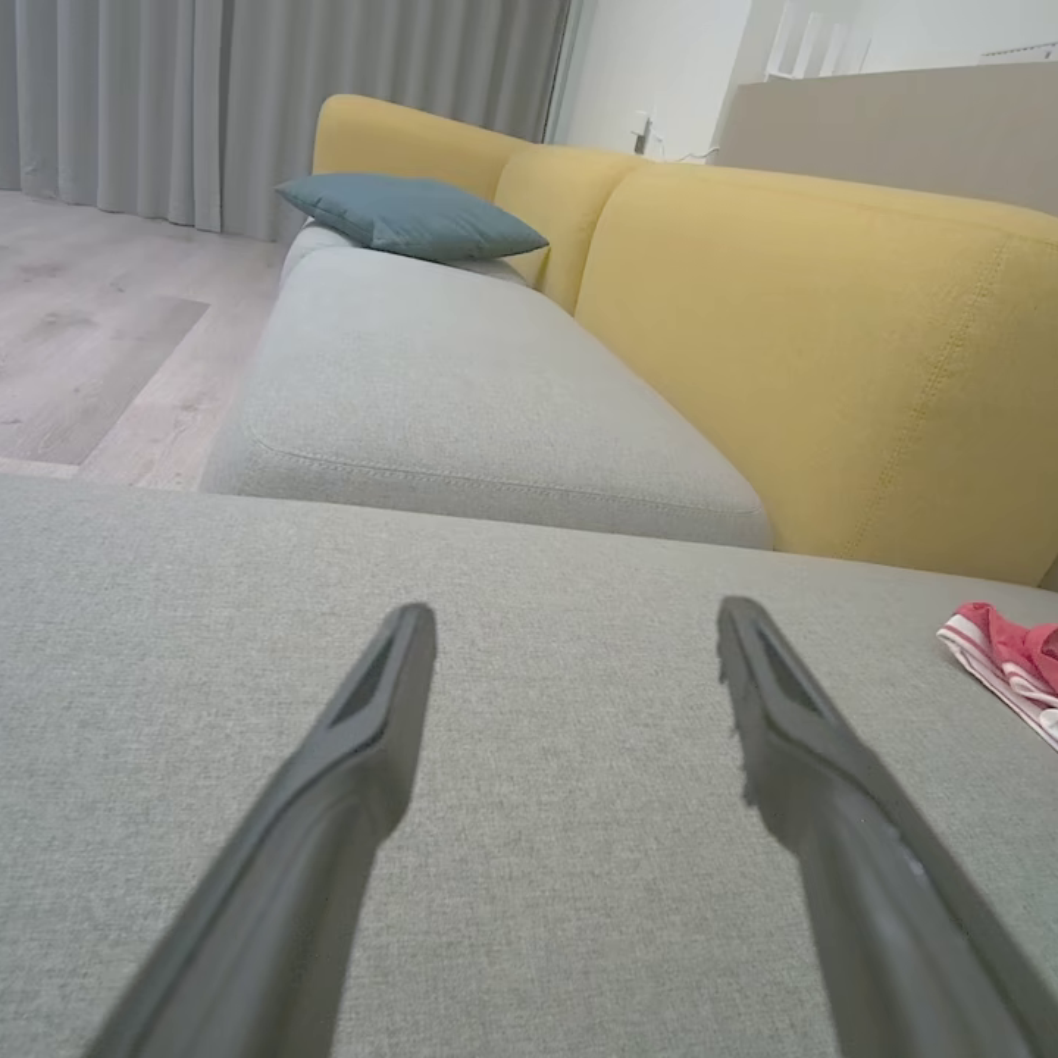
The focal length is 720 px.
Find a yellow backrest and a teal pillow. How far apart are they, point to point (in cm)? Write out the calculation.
Yellow backrest: pixel (902, 340), depth ~ 69.1 cm
Teal pillow: pixel (419, 218), depth ~ 161.0 cm
Offset in the image plane ~ 87.1 cm
Depth offset = 161.0 - 69.1 = 91.9 cm
Total distance = sqrt(offset in the image plane**2 + depth offset**2) = sqrt(87.1**2 + 91.9**2) = 126.6 cm
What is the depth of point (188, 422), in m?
1.389
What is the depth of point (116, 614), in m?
0.306
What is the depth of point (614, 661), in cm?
35.6
